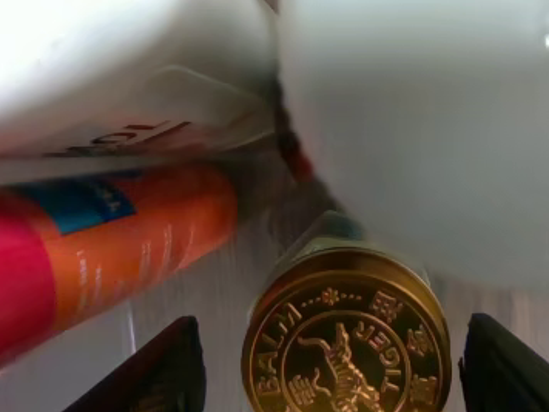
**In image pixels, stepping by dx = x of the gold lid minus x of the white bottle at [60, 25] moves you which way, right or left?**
Right.

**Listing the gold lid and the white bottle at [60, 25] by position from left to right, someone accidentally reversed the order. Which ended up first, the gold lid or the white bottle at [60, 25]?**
The gold lid.

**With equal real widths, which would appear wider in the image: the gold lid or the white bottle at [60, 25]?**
The white bottle.

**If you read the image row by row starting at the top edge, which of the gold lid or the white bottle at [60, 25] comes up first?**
The white bottle.

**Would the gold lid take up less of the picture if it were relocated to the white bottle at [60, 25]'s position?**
No.

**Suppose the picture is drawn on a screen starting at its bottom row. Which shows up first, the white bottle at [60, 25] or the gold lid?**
The gold lid.

